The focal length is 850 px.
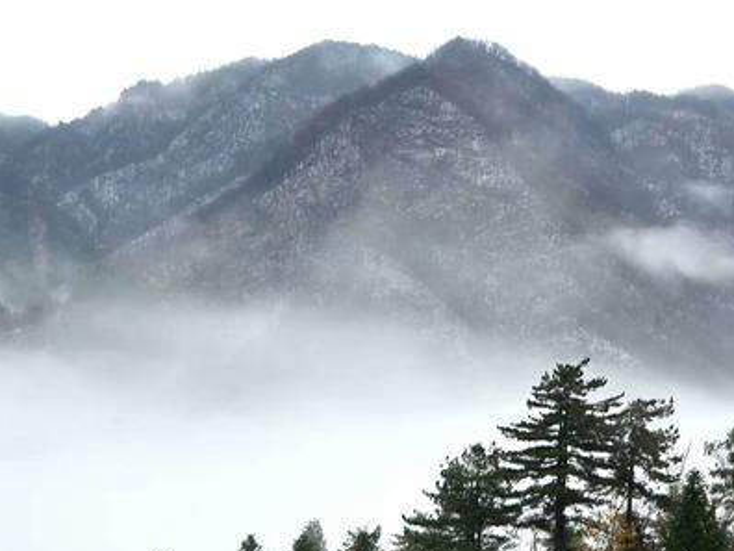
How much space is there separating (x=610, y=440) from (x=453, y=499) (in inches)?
358

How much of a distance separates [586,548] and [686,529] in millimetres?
7001

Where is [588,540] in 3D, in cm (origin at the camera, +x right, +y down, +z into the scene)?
(1219, 1461, 4558)

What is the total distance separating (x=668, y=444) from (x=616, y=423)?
3823mm

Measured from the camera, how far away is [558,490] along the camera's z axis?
127 feet

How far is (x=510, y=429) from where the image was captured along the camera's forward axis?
39994 mm

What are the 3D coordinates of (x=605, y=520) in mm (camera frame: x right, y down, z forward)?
(12099, 12454, 42087)

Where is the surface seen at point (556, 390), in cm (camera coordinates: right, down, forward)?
(898, 546, 3953)

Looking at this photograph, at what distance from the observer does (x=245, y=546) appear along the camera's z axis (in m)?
75.7

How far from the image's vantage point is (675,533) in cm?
3493

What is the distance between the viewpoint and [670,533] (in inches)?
1441

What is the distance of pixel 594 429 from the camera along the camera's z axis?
38.8 m

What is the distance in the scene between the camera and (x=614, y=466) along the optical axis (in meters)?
39.9

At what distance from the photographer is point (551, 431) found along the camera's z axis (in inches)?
1553

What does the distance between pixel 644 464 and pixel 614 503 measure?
267cm

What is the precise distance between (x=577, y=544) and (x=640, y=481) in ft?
15.0

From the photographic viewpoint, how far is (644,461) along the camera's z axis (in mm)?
40604

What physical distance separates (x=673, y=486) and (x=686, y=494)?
14.2 metres
